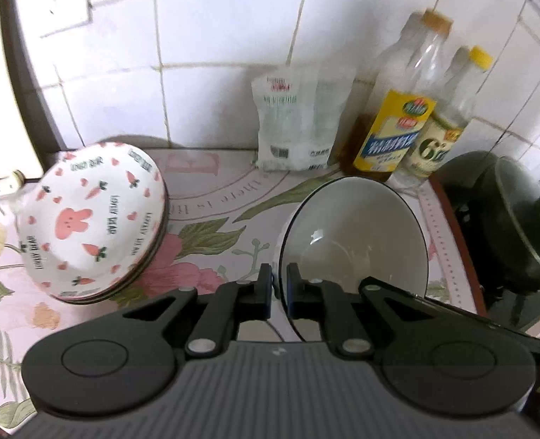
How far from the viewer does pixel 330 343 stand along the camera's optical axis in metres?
0.062

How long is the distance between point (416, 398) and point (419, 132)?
1.112 feet

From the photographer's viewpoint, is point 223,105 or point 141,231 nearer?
point 141,231

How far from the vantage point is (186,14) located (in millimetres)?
201

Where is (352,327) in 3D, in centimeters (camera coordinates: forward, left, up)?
(6.9, -2.3, -3.1)

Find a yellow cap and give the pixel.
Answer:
(481, 58)

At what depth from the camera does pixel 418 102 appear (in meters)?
0.246

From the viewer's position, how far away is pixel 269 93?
0.266m

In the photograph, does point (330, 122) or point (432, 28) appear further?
point (330, 122)

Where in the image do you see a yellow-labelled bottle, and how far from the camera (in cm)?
[394,132], 28.4 cm

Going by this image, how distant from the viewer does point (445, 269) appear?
31.9 cm

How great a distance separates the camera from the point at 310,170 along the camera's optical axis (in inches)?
14.36

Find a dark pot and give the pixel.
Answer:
(503, 230)

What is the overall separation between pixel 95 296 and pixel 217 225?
0.162 meters

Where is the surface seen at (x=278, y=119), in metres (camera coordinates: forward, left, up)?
(0.287, -0.009, 0.115)

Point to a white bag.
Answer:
(302,121)

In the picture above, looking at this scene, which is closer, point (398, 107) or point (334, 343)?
point (334, 343)

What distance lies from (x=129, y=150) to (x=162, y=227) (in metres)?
0.119

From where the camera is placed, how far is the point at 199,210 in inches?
12.39

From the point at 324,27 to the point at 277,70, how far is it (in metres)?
0.075

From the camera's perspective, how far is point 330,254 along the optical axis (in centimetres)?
18.2
